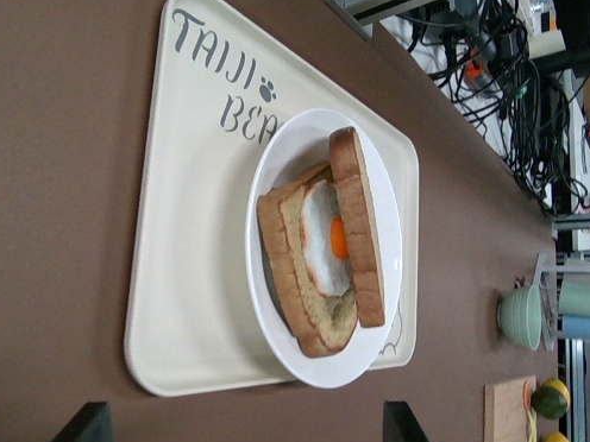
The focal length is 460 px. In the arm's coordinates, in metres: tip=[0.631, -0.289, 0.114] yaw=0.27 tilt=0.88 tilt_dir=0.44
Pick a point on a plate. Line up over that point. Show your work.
Plate: pixel (292, 357)
Spot straight below the gripper: (85, 364)
Gap right in the image ≈ 0.141 m
Gap up in the image ≈ -0.018 m
Image right, in the arm's axes = (cos(yaw), sin(yaw)) = (cos(0.27), sin(0.27)) = (0.964, 0.267)
Image up, in the arm's axes = (-sin(yaw), cos(yaw)) = (-0.267, 0.964)
Move = gap right × image right + gap up × image up = 0.141 × (0.964, 0.267) + (-0.018) × (-0.267, 0.964) = (0.141, 0.020) m
Target = tip + move = (0.631, -0.289) + (0.141, 0.020) = (0.772, -0.269) m
Length of the move = √(0.141² + 0.020²) = 0.142 m
Lined up to begin with (within 0.02 m)? 0.142 ≥ 0.02, so no
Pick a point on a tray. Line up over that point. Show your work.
Tray: pixel (190, 244)
Spot straight below the gripper: (85, 364)
Gap right in the image ≈ 0.071 m
Gap up in the image ≈ 0.063 m
Image right, in the arm's axes = (cos(yaw), sin(yaw)) = (cos(0.27), sin(0.27)) = (0.964, 0.267)
Image up, in the arm's axes = (-sin(yaw), cos(yaw)) = (-0.267, 0.964)
Move = gap right × image right + gap up × image up = 0.071 × (0.964, 0.267) + 0.063 × (-0.267, 0.964) = (0.052, 0.080) m
Target = tip + move = (0.631, -0.289) + (0.052, 0.080) = (0.683, -0.209) m
Length of the move = √(0.052² + 0.080²) = 0.095 m
Lined up to begin with (within 0.02 m)? 0.095 ≥ 0.02, so no
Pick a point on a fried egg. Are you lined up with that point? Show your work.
Fried egg: pixel (324, 239)
Spot straight below the gripper: (85, 364)
Gap right in the image ≈ 0.168 m
Gap up in the image ≈ 0.067 m
Image right, in the arm's axes = (cos(yaw), sin(yaw)) = (cos(0.27), sin(0.27)) = (0.964, 0.267)
Image up, in the arm's axes = (-sin(yaw), cos(yaw)) = (-0.267, 0.964)
Move = gap right × image right + gap up × image up = 0.168 × (0.964, 0.267) + 0.067 × (-0.267, 0.964) = (0.144, 0.109) m
Target = tip + move = (0.631, -0.289) + (0.144, 0.109) = (0.775, -0.180) m
Length of the move = √(0.144² + 0.109²) = 0.181 m
Lined up (within 0.02 m)? 0.181 ≥ 0.02, so no
